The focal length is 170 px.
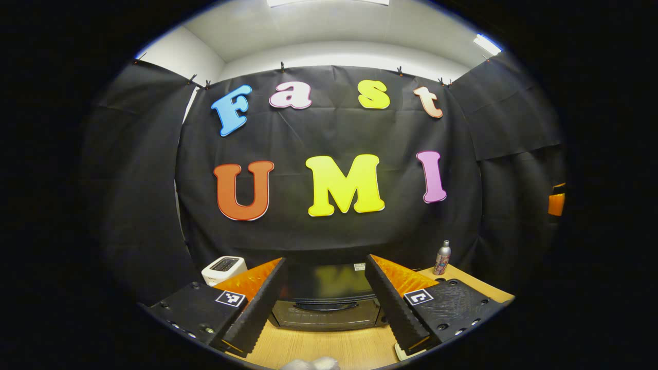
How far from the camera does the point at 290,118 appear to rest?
0.743 m

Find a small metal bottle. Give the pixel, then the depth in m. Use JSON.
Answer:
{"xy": [441, 258], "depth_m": 0.490}

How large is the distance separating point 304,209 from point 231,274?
0.416 m

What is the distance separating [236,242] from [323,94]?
96.4 centimetres

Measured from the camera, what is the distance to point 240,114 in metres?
0.727

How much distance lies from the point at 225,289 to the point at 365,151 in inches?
30.78

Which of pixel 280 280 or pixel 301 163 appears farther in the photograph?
pixel 301 163

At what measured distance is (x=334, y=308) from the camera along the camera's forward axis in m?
0.248

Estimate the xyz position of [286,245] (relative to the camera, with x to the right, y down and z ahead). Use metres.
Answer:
(-0.172, 0.274, 0.643)

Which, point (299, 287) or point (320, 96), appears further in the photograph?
point (320, 96)

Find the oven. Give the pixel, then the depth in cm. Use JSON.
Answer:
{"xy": [326, 303], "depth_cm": 26.2}

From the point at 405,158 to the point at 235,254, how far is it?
0.983 meters

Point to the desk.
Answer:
(329, 349)

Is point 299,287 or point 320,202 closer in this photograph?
point 299,287

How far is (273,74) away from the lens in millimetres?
766

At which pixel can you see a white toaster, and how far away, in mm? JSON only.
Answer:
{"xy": [223, 266], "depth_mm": 435}

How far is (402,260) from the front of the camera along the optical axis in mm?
669

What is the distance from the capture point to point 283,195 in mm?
685

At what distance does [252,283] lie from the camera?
8.7cm

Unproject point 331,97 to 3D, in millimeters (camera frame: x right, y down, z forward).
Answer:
(23, -568, 775)

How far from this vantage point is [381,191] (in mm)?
716
